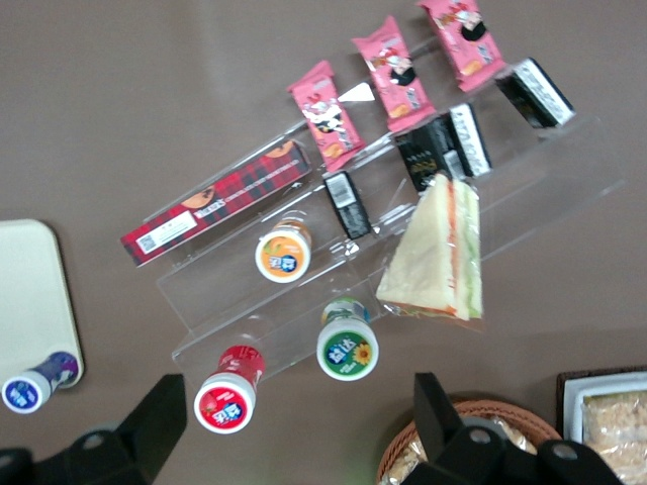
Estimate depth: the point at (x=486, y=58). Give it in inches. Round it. 18
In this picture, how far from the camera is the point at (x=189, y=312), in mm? 586
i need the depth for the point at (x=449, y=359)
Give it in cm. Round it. 60
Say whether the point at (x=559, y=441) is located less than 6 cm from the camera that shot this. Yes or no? no
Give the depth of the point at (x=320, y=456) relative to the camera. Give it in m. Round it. 0.63
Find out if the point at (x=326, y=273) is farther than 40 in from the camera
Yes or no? no
